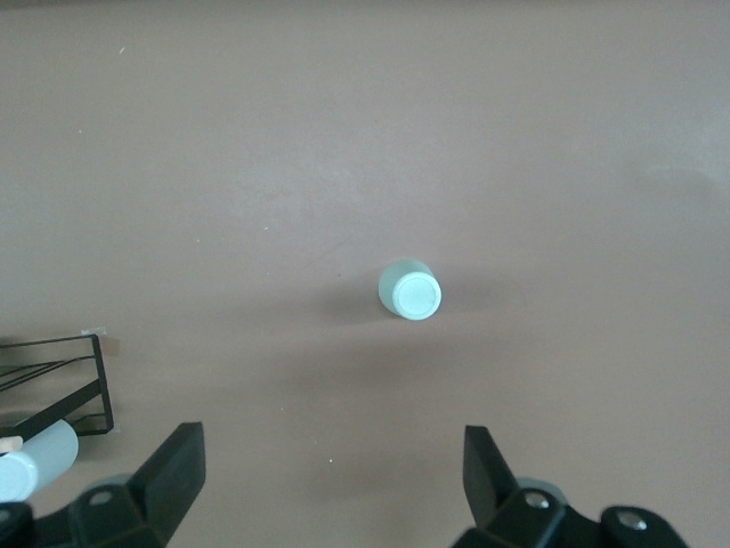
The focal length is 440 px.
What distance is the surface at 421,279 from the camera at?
19.8 in
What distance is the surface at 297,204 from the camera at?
22.3 in
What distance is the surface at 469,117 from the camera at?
22.4 in
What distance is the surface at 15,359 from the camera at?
22.3 in
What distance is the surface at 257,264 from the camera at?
22.5 in
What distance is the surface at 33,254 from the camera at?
21.8 in
